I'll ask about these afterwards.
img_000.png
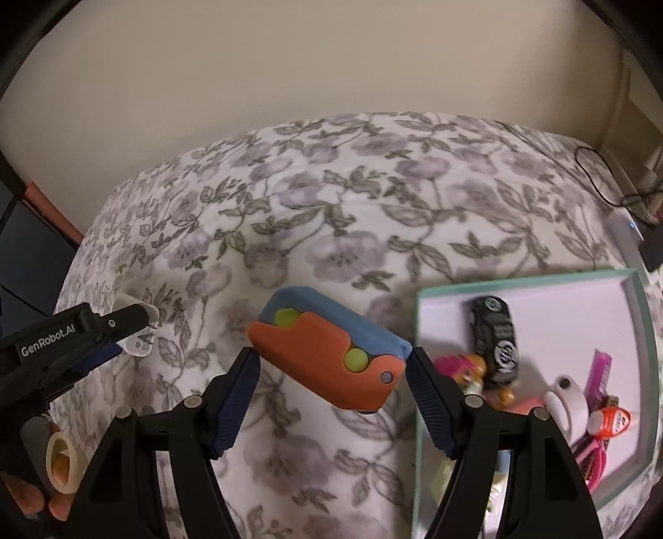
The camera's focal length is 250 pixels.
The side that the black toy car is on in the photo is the right.
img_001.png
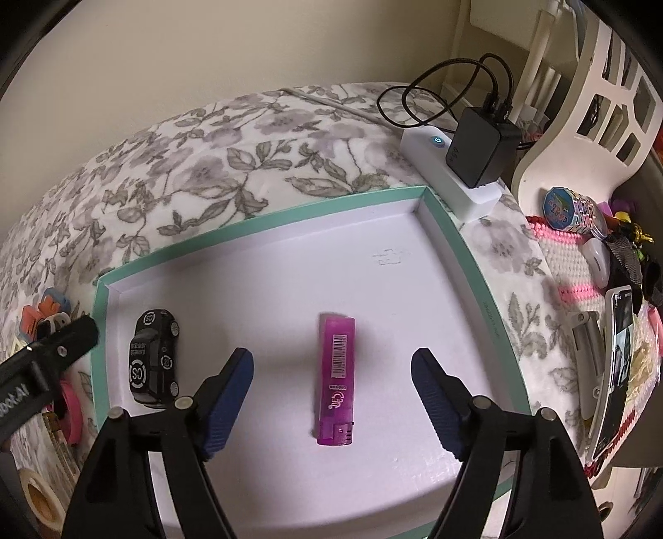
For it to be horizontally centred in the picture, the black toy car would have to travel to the right.
